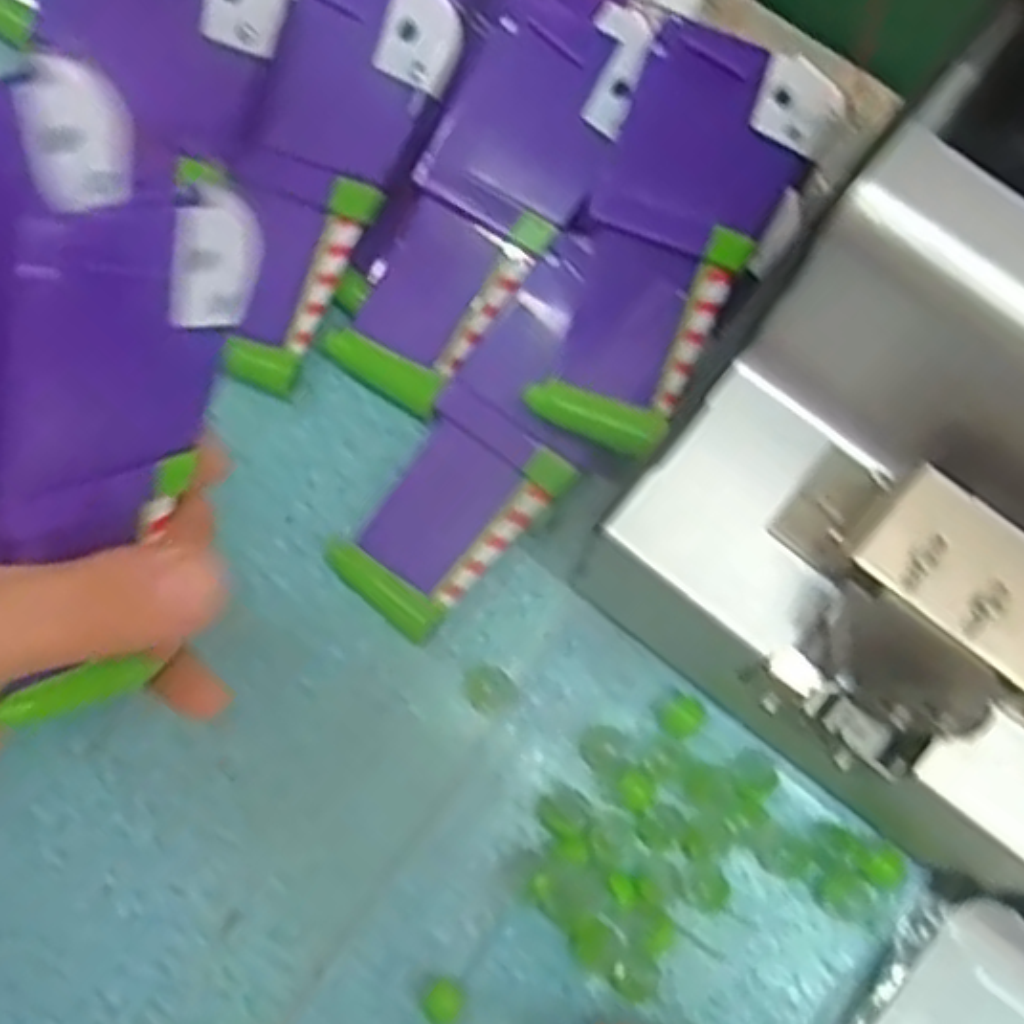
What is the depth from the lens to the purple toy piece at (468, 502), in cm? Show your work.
Edges: (520, 427), (377, 612)
Actual size across the line of sight ≈ 6.6 cm
Size in pixels = sqrt((520 - 377)^2 + (612 - 427)^2) = 234 px
Focal length ≈ 1160 px
Distance = focal length * actual size / size in pixels = 1160 * 6.6 / 234 = 32.7 cm
